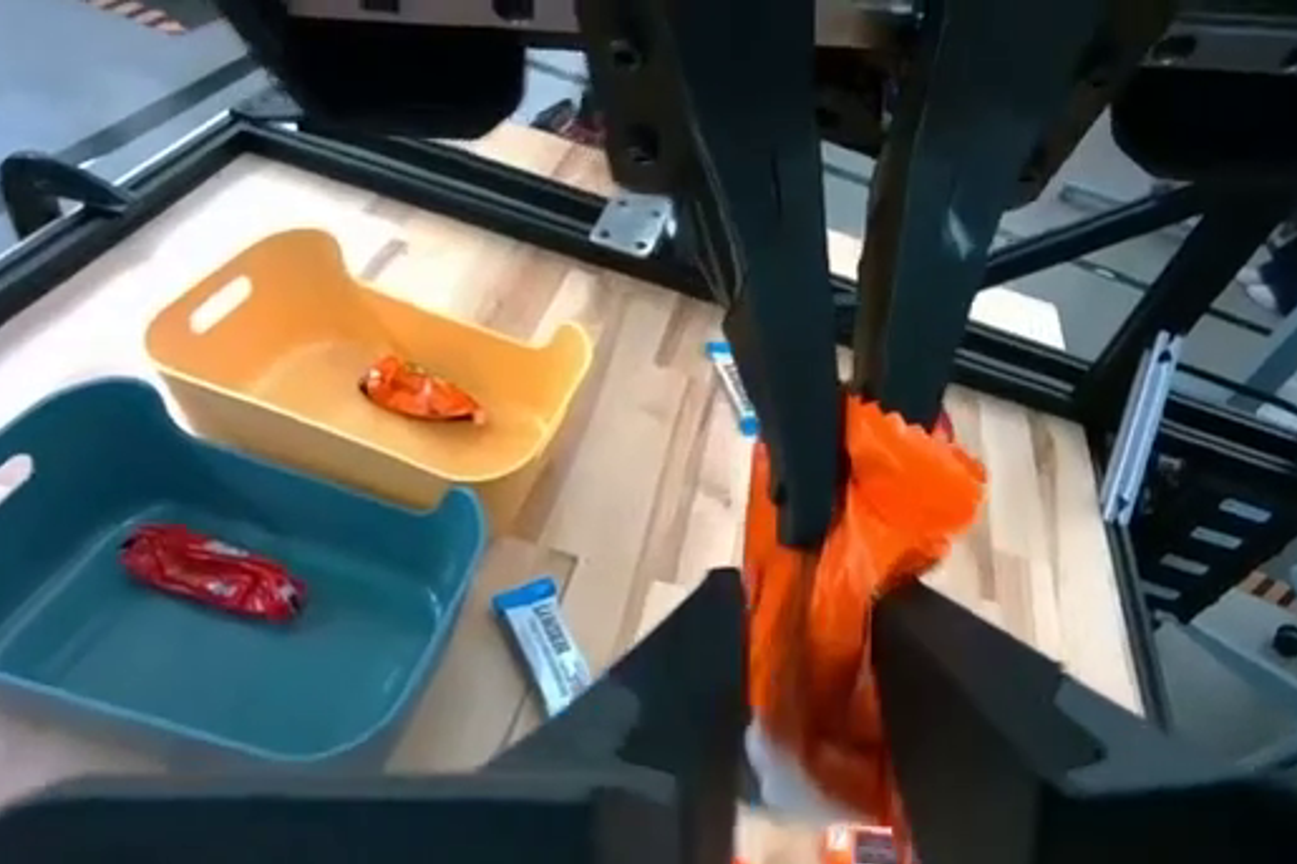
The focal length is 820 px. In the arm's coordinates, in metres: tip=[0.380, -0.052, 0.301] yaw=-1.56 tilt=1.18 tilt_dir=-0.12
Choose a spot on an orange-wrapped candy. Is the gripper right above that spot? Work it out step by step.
Orange-wrapped candy: pixel (880, 535)
Spot straight below the gripper: (812, 603)
Offset right in the picture ≈ 0.002 m
Offset up in the picture ≈ -0.001 m
Picture right, in the arm's axes = (cos(yaw), sin(yaw)) = (cos(-1.56), sin(-1.56)) = (0.011, -1.000)
Picture up, in the arm's axes = (-sin(yaw), cos(yaw)) = (1.000, 0.011)
Move = offset right × picture right + offset up × picture up = 0.002 × (0.011, -1.000) + (-0.001) × (1.000, 0.011) = (-0.001, -0.002) m
New position = tip + move = (0.380, -0.052) + (-0.001, -0.002) = (0.379, -0.054) m
Distance to move = √((-0.001)² + (-0.002)²) = 0.002 m
Lined up (within 0.02 m)? 0.002 < 0.02, so yes
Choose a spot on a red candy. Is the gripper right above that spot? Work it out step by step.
Red candy: pixel (210, 573)
Spot straight below the gripper: (812, 603)
Offset right in the picture ≈ -0.189 m
Offset up in the picture ≈ 0.176 m
Picture right, in the arm's axes = (cos(yaw), sin(yaw)) = (cos(-1.56), sin(-1.56)) = (0.011, -1.000)
Picture up, in the arm's axes = (-sin(yaw), cos(yaw)) = (1.000, 0.011)
Move = offset right × picture right + offset up × picture up = -0.189 × (0.011, -1.000) + 0.176 × (1.000, 0.011) = (0.174, 0.191) m
New position = tip + move = (0.380, -0.052) + (0.174, 0.191) = (0.554, 0.139) m
Distance to move = √(0.174² + 0.191²) = 0.258 m
Lined up (within 0.02 m)? 0.258 ≥ 0.02, so no
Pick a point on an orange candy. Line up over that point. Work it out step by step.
Orange candy: pixel (421, 389)
Spot straight below the gripper: (812, 603)
Offset right in the picture ≈ -0.131 m
Offset up in the picture ≈ 0.320 m
Picture right, in the arm's axes = (cos(yaw), sin(yaw)) = (cos(-1.56), sin(-1.56)) = (0.011, -1.000)
Picture up, in the arm's axes = (-sin(yaw), cos(yaw)) = (1.000, 0.011)
Move = offset right × picture right + offset up × picture up = -0.131 × (0.011, -1.000) + 0.320 × (1.000, 0.011) = (0.319, 0.135) m
New position = tip + move = (0.380, -0.052) + (0.319, 0.135) = (0.699, 0.083) m
Distance to move = √(0.319² + 0.135²) = 0.346 m
Already lined up (within 0.02 m)? 0.346 ≥ 0.02, so no
